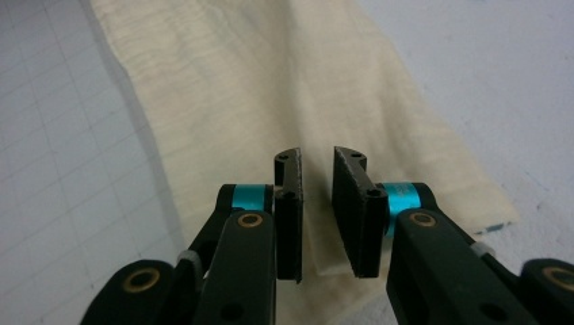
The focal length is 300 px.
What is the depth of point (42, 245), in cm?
13.8
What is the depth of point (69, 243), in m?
0.136
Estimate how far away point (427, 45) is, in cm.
14.7
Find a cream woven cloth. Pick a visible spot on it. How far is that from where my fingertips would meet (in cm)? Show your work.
Where the fingertips would meet: pixel (309, 179), depth ~ 11.2 cm
Cream woven cloth: pixel (266, 76), depth ~ 15.5 cm
Ahead = object depth - fingertip depth = 15.5 - 11.2 = 4.3 cm
Right of the fingertips ~ -2.0 cm
Down from the fingertips ~ -5.2 cm
Total distance = sqrt(ahead**2 + right**2 + down**2) = sqrt(4.3**2 + (-2.0)**2 + (-5.2)**2) = 7.0 cm
